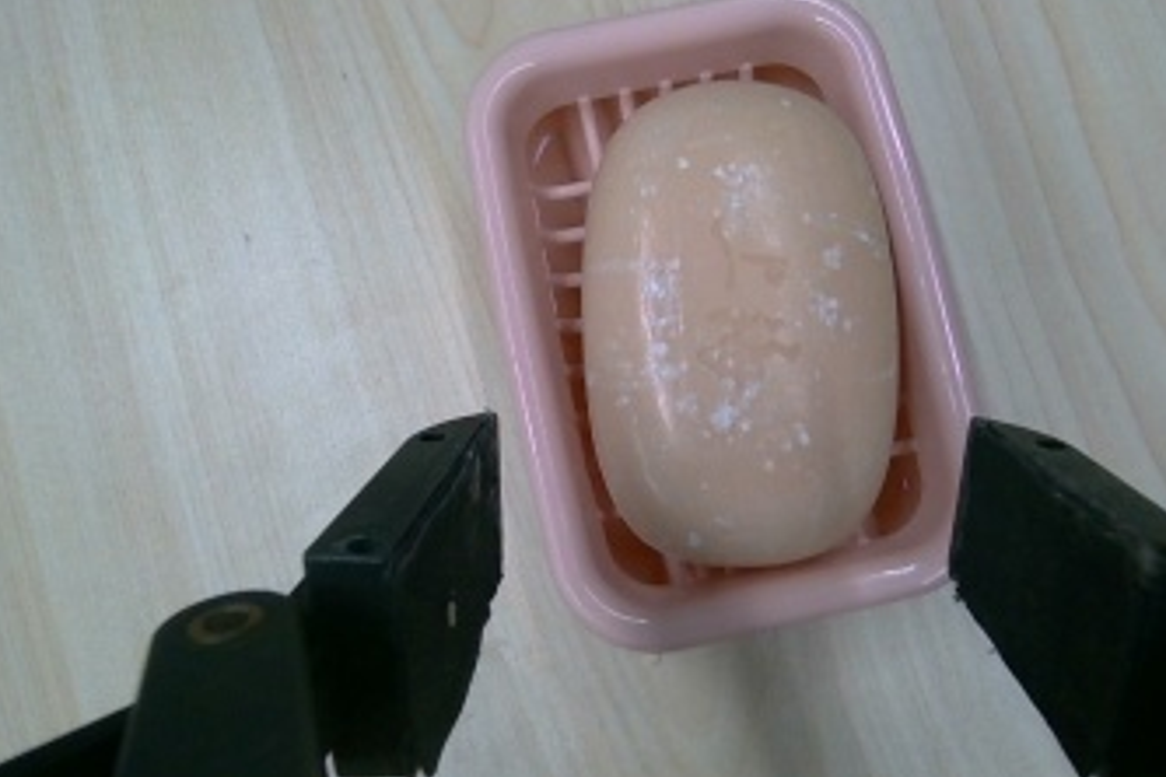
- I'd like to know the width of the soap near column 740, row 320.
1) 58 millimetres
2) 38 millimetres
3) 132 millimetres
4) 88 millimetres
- 1
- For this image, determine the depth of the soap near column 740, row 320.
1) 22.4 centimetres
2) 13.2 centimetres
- 2
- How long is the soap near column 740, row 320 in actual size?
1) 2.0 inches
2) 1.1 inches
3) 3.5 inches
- 3
